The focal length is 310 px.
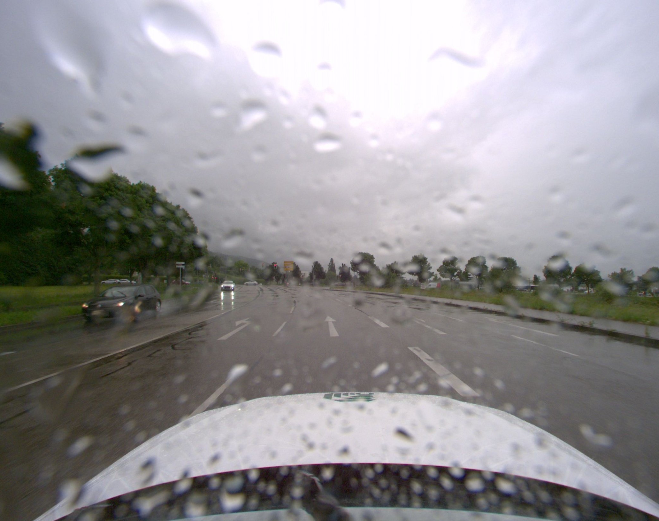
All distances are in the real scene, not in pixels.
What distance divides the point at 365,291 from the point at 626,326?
36.5 metres

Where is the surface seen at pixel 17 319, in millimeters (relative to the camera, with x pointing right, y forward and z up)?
(-11718, 12210, -2218)

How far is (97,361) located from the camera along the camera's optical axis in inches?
262

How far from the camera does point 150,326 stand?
11.7 metres

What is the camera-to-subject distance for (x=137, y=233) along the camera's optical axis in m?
28.6

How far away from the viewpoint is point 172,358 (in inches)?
266

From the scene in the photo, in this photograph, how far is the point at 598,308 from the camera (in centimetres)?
1315

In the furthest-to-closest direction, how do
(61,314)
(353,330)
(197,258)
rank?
1. (197,258)
2. (61,314)
3. (353,330)

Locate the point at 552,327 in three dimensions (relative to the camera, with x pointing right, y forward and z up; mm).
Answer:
(8069, 10670, -2374)

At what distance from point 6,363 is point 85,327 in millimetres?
10215

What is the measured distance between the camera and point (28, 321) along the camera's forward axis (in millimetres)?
12323

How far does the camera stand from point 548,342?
306 inches

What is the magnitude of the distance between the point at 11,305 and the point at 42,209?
536 centimetres

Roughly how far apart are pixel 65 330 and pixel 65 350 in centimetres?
837

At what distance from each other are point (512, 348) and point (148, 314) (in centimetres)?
1546

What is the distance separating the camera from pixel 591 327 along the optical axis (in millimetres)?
9618

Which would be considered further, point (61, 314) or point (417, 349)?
point (61, 314)

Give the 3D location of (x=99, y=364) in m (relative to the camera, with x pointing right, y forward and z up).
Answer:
(-4.64, 6.46, -2.11)

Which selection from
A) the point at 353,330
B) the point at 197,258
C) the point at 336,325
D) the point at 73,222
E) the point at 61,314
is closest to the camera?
the point at 353,330

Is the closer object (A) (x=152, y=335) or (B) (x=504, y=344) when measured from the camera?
(B) (x=504, y=344)

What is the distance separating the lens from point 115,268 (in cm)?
7072

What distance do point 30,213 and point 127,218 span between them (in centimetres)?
903

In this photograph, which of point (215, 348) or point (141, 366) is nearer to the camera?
point (141, 366)
